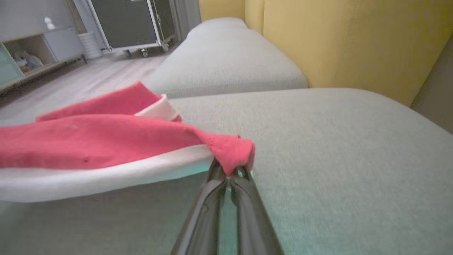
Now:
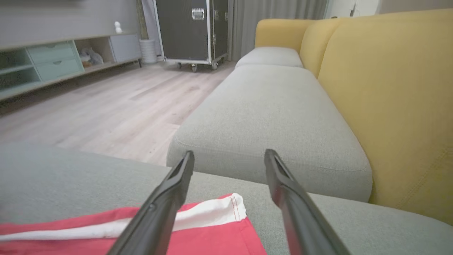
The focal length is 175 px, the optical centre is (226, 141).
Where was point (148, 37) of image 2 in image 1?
[86, 30]
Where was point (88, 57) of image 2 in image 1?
[24, 61]
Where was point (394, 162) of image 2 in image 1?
[318, 65]
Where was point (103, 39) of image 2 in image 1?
[36, 38]
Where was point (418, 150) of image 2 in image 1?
[329, 47]
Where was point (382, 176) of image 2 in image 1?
[313, 80]
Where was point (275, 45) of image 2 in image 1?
[221, 16]
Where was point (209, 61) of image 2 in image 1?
[159, 43]
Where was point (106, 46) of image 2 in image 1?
[41, 46]
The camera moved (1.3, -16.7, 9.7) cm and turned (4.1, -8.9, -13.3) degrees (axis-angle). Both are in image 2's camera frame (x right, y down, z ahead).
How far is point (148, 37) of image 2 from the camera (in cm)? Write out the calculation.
Same point in image 1: (86, 30)
Lens distortion: too large to triangulate
Depth ≈ 281.5 cm
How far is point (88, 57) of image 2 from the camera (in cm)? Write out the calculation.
Same point in image 1: (24, 61)
Lens distortion: too large to triangulate
Depth ≈ 201.2 cm
